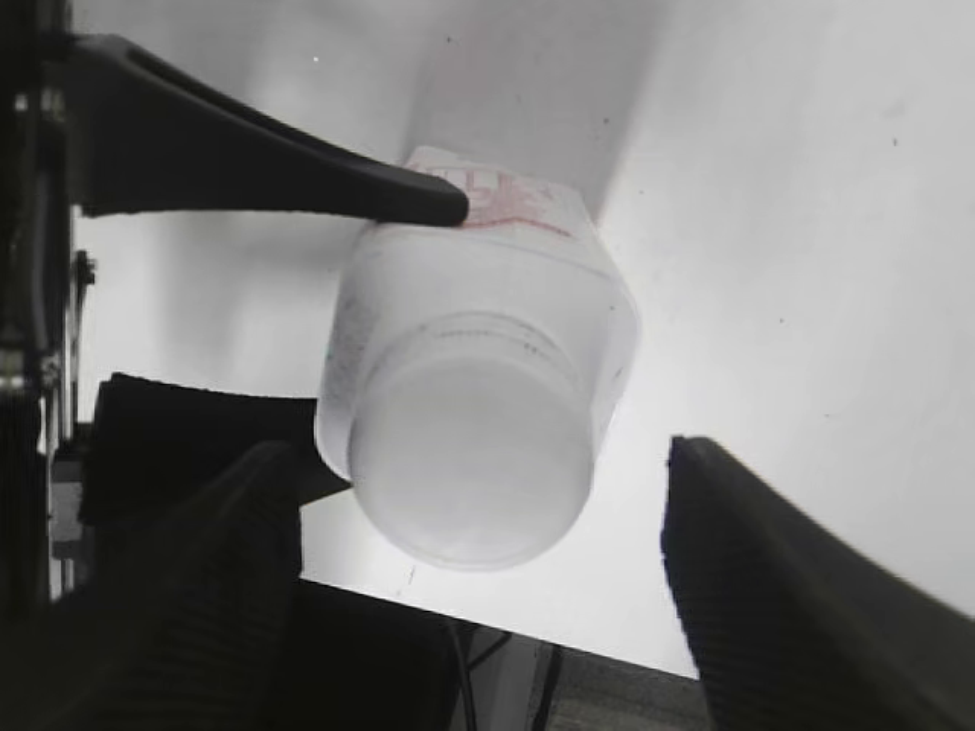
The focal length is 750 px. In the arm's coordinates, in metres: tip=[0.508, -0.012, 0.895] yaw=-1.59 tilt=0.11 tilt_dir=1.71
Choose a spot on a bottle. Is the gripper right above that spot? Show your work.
Bottle: pixel (482, 346)
Where the gripper would land: (483, 494)
Gap right in the image ~ -0.001 m
Gap up in the image ~ 0.025 m
Image right, in the arm's axes = (cos(yaw), sin(yaw)) = (cos(-1.59), sin(-1.59)) = (-0.019, -1.000)
Image up, in the arm's axes = (-sin(yaw), cos(yaw)) = (1.000, -0.019)
Move = gap right * image right + gap up * image up = -0.001 * (-0.019, -1.000) + 0.025 * (1.000, -0.019) = (0.025, 0.001) m
Target = tip + move = (0.508, -0.012) + (0.025, 0.001) = (0.533, -0.011) m
Length of the move = sqrt(0.025**2 + 0.001**2) = 0.025 m
Lined up (within 0.02 m)? 0.025 >= 0.02, so no
